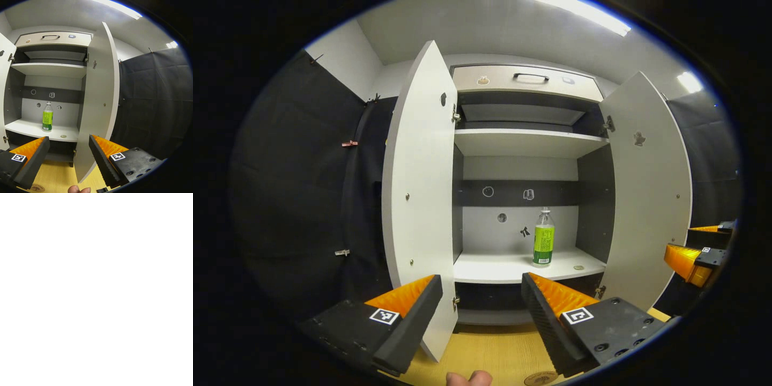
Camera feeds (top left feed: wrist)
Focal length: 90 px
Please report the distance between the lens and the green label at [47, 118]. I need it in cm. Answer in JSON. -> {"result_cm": 42.0}
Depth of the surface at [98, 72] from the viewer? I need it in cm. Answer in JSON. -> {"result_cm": 28.3}
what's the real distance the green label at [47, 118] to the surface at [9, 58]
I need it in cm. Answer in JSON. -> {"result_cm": 48.7}
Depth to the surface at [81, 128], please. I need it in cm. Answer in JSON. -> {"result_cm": 38.7}
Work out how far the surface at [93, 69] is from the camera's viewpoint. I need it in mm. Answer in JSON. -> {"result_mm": 341}
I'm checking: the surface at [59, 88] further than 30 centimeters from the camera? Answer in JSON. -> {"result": true}
